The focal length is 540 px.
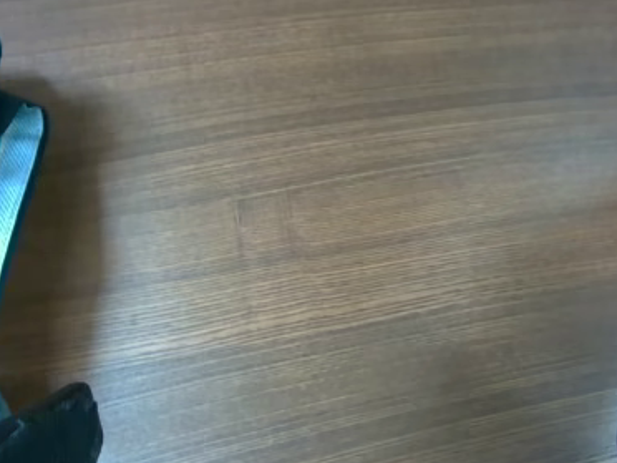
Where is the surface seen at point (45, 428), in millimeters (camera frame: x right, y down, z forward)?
(-39, 29, 84)

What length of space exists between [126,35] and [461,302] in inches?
12.63

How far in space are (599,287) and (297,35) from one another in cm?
30.8

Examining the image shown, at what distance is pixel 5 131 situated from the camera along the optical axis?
1.084ft

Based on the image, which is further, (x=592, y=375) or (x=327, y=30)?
(x=327, y=30)

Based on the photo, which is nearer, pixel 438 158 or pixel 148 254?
pixel 148 254

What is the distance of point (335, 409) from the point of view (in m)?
0.36

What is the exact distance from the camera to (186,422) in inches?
14.12

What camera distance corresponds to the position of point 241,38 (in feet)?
1.39

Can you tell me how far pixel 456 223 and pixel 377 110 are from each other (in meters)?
0.11

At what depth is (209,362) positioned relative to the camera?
36.8cm

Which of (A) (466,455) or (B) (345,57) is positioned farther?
(B) (345,57)

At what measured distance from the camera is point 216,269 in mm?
382

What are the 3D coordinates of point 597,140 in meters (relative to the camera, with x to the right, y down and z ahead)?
(0.241, -0.076, 0.423)

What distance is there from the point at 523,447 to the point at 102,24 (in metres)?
0.44

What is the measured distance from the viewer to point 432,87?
16.71 inches

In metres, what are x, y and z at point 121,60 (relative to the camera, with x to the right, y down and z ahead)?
(-0.138, -0.128, 0.413)

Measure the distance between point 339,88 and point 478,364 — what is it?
232 mm

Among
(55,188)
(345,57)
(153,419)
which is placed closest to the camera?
(153,419)

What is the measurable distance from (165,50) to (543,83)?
30.6cm

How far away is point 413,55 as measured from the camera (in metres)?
0.43

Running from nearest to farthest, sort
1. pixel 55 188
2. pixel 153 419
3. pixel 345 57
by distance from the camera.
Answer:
1. pixel 153 419
2. pixel 55 188
3. pixel 345 57

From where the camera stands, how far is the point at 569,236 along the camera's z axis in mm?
403
